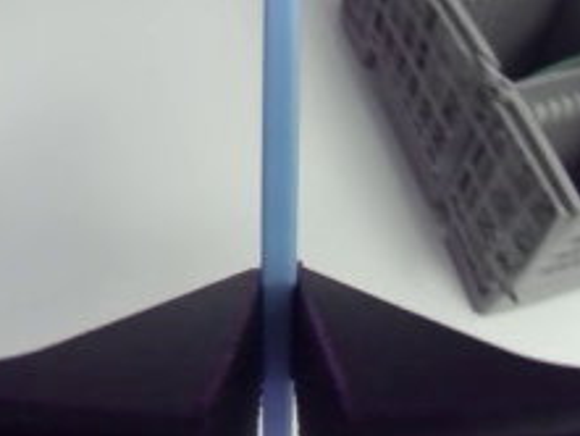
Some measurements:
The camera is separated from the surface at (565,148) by 24 centimeters.
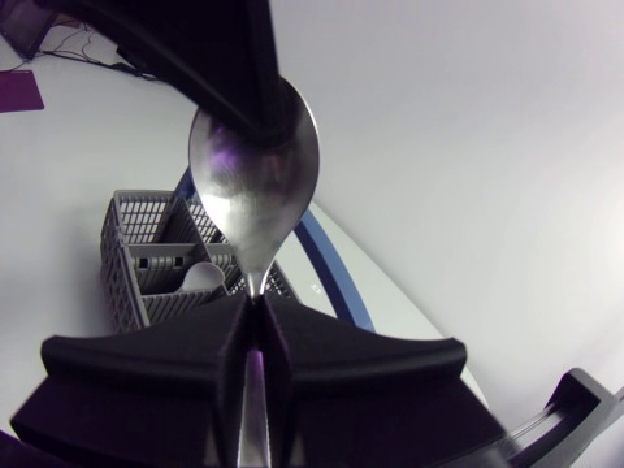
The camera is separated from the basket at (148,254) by 23 centimeters.
